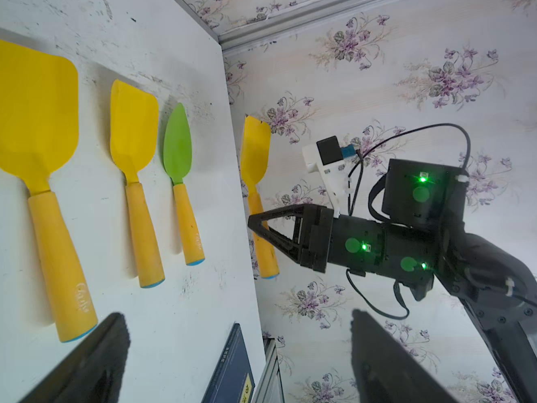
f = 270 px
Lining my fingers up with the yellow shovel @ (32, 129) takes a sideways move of 0.158 m left.
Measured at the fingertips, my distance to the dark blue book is 0.450 m.
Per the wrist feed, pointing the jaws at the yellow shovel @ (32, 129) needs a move up.
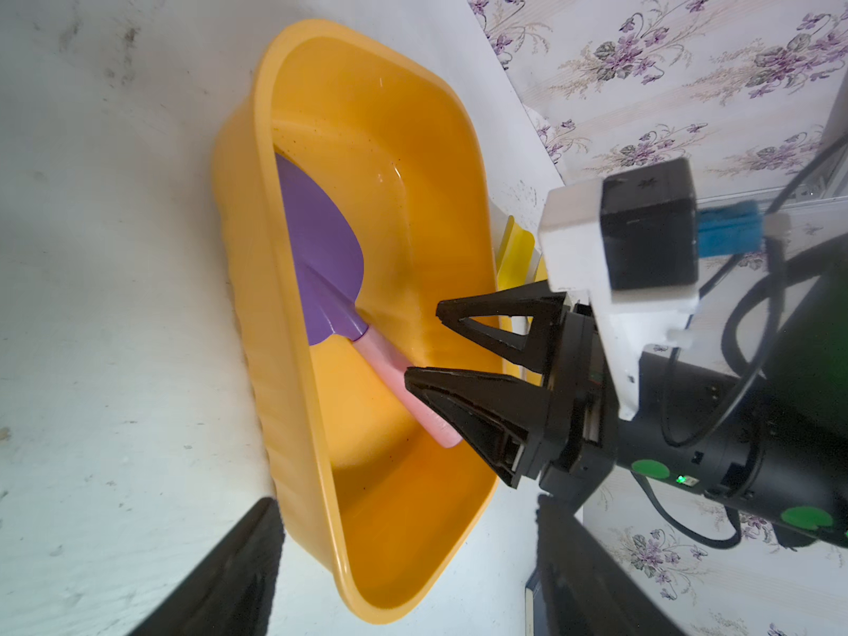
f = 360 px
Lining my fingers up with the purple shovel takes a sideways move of 0.052 m left.
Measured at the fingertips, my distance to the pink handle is 0.130 m.
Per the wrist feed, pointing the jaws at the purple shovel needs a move up.
